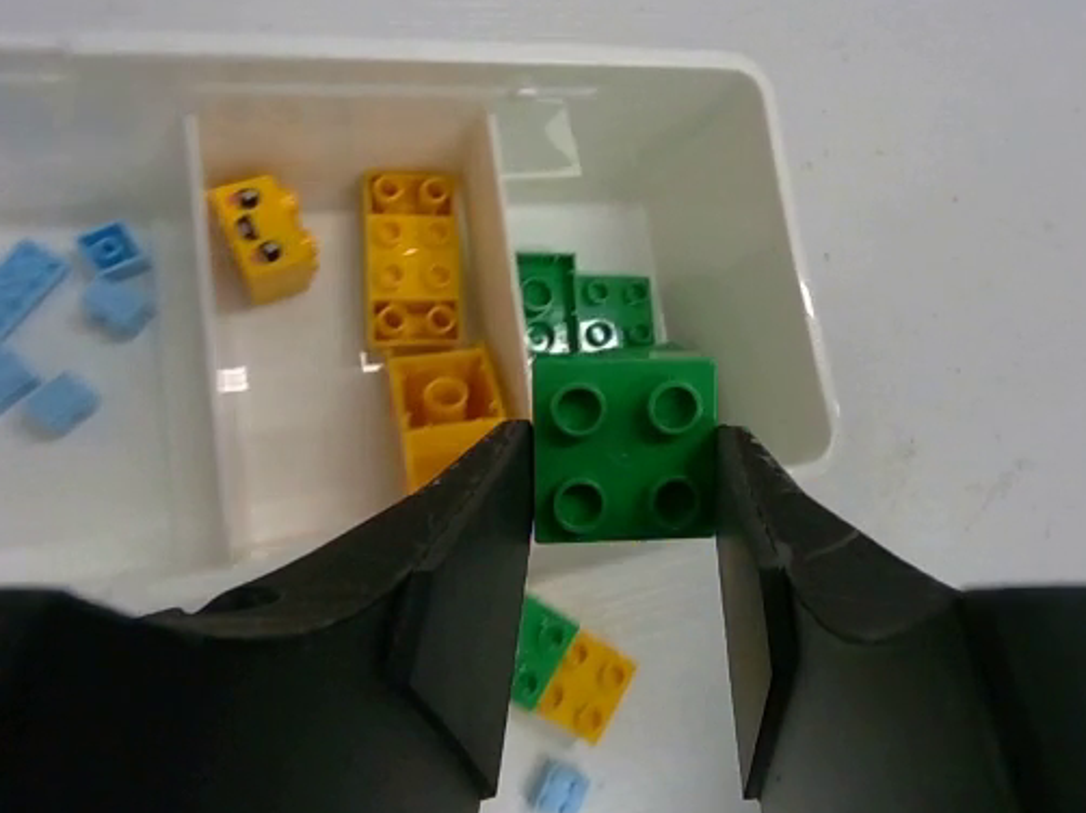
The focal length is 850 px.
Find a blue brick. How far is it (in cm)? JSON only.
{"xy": [29, 273], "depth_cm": 26.9}
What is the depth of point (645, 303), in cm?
33.7
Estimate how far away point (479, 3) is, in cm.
35.1
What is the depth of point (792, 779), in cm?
7.3
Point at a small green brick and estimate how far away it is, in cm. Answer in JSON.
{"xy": [611, 301], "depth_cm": 33.0}
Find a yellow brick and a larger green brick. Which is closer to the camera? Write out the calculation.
Yellow brick: at (591, 680), depth: about 29.5 cm
Larger green brick: at (626, 424), depth: about 14.6 cm
Depths: 14.6 < 29.5
Answer: larger green brick
